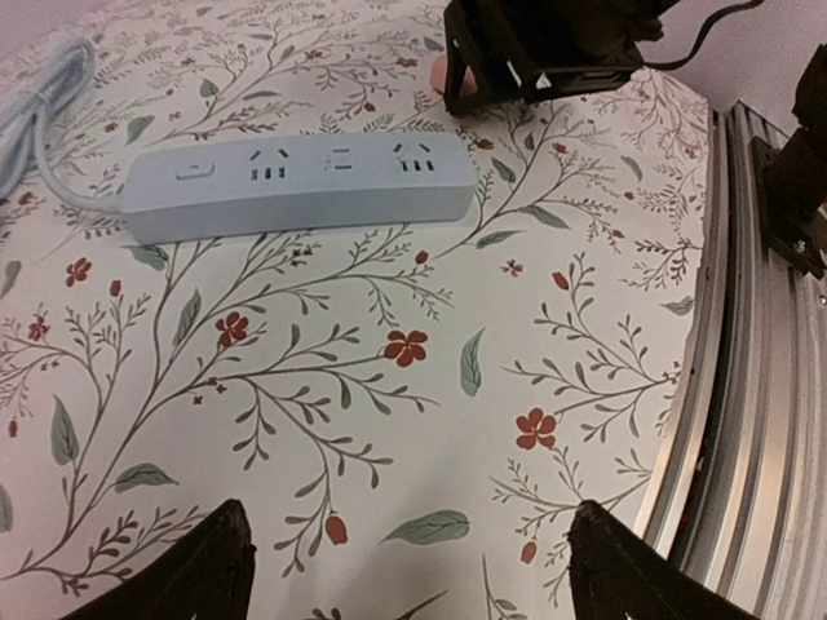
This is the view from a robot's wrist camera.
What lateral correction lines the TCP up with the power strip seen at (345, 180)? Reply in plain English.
Just about 1.2 in left.
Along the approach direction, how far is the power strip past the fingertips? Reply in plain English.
Approx. 5.3 in.
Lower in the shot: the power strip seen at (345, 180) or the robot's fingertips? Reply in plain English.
The robot's fingertips are lower in the shot.
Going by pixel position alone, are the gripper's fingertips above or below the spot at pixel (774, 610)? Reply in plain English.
The gripper's fingertips appear above the spot at pixel (774, 610) in the picture.
